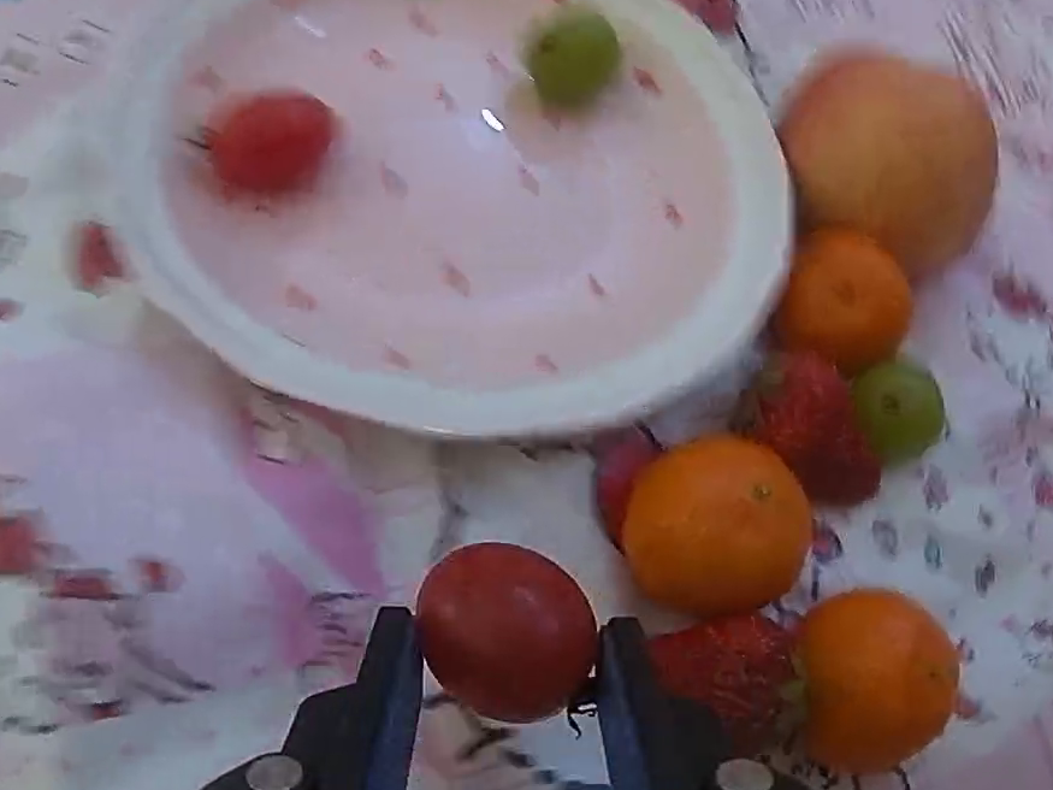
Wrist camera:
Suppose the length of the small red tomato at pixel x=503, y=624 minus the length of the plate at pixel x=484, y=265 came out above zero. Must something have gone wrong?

Yes.

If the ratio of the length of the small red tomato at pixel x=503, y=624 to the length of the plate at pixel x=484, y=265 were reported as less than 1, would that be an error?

No.

